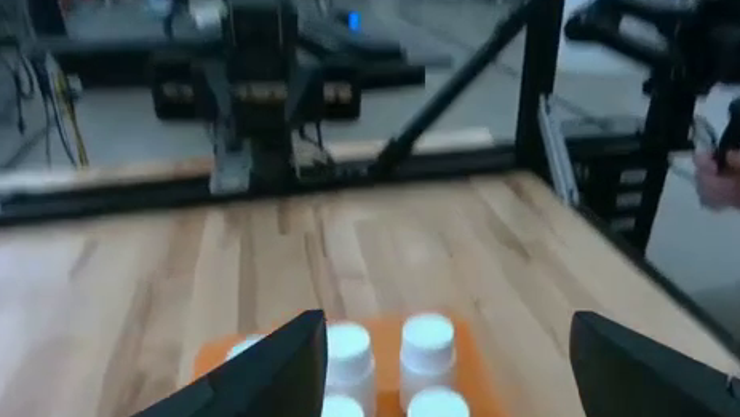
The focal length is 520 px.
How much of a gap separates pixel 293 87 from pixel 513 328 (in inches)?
12.48

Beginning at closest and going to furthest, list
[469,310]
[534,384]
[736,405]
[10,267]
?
[736,405]
[534,384]
[469,310]
[10,267]

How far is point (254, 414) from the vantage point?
6.7cm

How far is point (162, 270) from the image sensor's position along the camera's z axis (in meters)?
0.623

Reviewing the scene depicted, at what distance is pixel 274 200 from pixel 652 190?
2.493ft

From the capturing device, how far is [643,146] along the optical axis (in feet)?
3.271

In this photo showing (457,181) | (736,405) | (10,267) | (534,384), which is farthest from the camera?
(457,181)

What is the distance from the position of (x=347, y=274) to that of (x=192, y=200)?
0.299 m

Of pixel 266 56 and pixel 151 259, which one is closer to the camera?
pixel 266 56

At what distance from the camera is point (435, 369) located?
35.8 centimetres

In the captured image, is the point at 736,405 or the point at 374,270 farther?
the point at 374,270

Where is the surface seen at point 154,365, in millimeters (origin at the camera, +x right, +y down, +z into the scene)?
(-197, 144, 478)

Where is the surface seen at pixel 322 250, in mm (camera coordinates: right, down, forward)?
(-59, 53, 648)

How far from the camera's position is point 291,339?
0.295 feet

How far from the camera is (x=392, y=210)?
0.740 metres

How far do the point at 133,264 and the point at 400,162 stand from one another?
1.335 feet

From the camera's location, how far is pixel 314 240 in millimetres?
669

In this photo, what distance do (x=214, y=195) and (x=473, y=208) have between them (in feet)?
1.230

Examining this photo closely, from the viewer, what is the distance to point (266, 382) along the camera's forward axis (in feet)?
0.238

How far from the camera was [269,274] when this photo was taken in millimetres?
606

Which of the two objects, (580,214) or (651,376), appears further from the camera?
(580,214)

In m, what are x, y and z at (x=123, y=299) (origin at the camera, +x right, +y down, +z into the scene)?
(-0.267, 0.100, 0.574)

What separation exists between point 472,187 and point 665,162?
0.474 metres
